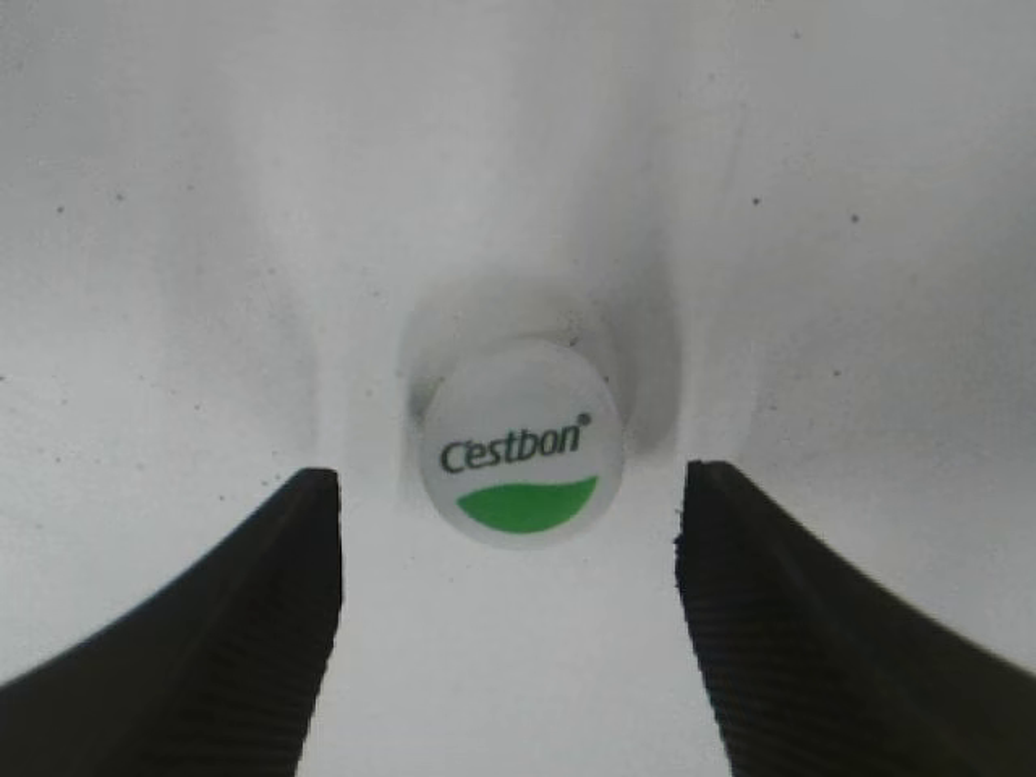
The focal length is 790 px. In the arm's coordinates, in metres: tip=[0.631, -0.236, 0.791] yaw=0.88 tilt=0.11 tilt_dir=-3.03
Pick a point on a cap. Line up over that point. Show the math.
Cap: pixel (520, 442)
Where the gripper would land: (514, 525)
Error right in the picture ~ 0.001 m
Error up in the picture ~ 0.015 m
Picture right, in the arm's axes = (cos(yaw), sin(yaw)) = (cos(0.88), sin(0.88)) = (0.637, 0.771)
Picture up, in the arm's axes = (-sin(yaw), cos(yaw)) = (-0.771, 0.637)
Move = error right * picture right + error up * picture up = 0.001 * (0.637, 0.771) + 0.015 * (-0.771, 0.637) = (-0.011, 0.010) m
New position = tip + move = (0.631, -0.236) + (-0.011, 0.010) = (0.620, -0.226) m
Length of the move = sqrt((-0.011)**2 + 0.010**2) = 0.015 m
Lined up to begin with (within 0.02 m)? 0.015 < 0.02, so yes
